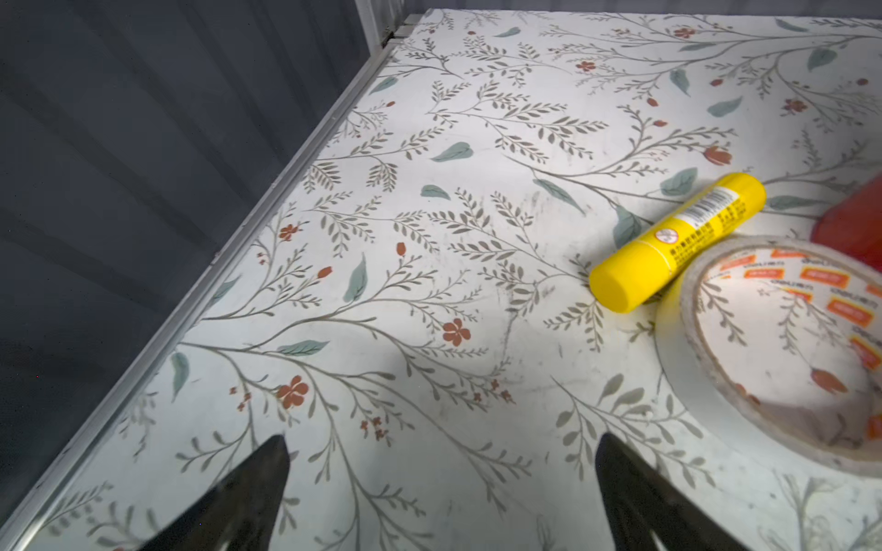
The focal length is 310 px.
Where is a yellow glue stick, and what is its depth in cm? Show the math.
Pixel: (647, 262)
Edge pixels: (598, 300), (758, 180)
Apparent size = sqrt((758 - 598)^2 + (300 - 180)^2) = 200 px
Physical size: about 10.0 cm
Distance from the camera = focal length * physical size / apparent size = 310 * 10.0 / 200 = 15.5 cm
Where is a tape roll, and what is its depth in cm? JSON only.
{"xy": [770, 324], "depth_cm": 14.9}
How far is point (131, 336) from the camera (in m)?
0.237
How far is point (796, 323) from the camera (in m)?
0.148
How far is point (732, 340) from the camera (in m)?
0.148
